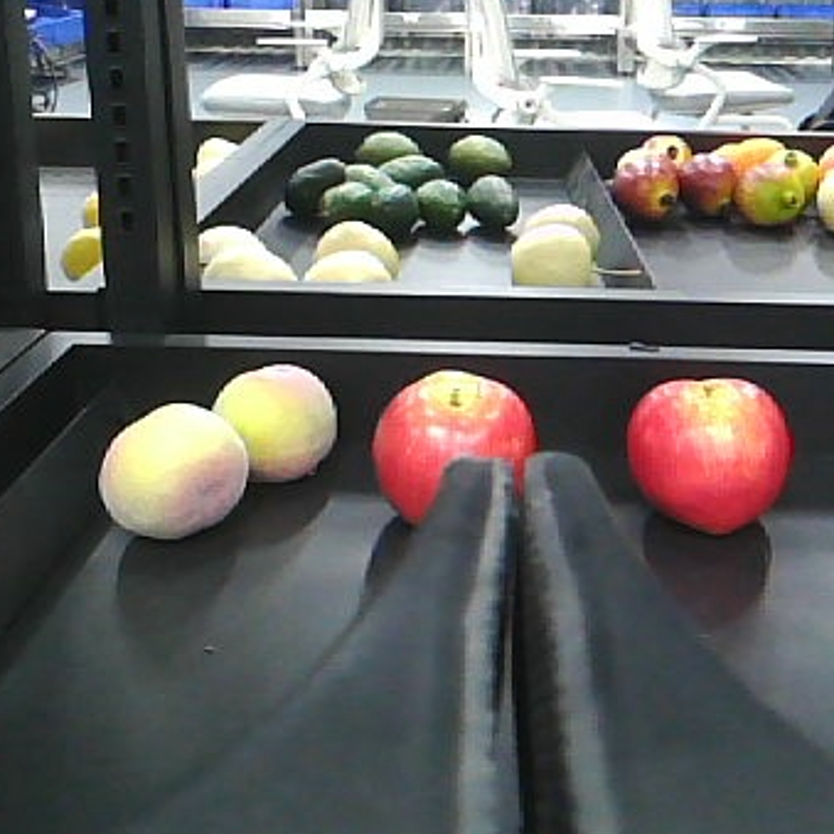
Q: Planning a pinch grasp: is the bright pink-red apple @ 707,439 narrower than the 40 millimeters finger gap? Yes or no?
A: no
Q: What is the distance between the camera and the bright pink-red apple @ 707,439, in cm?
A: I'd estimate 70.1 centimeters.
